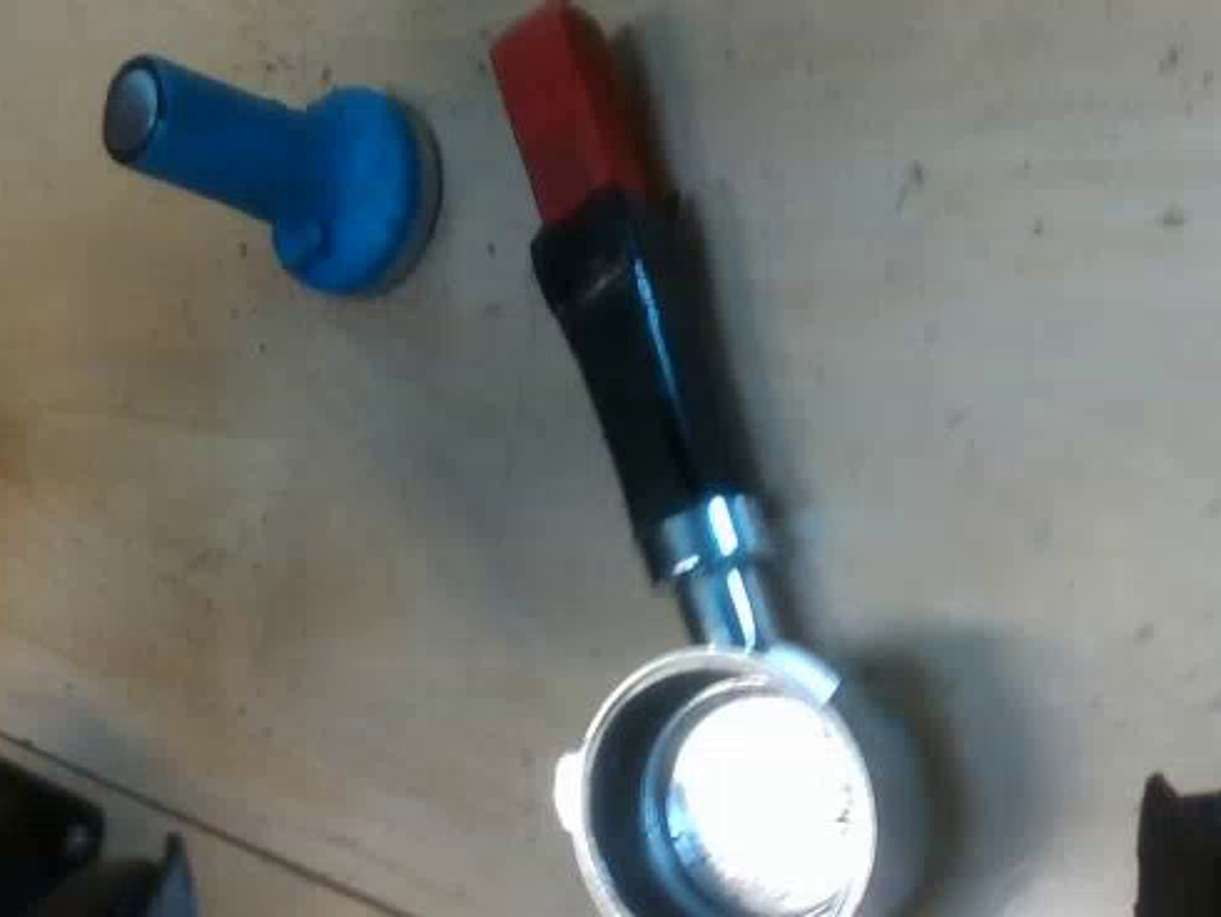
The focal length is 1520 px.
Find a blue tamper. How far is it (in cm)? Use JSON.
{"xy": [315, 163], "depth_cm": 36.0}
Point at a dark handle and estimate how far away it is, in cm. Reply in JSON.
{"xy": [651, 375], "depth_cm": 30.1}
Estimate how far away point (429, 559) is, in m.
0.368
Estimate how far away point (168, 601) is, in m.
0.430
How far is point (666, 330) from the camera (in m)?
0.301
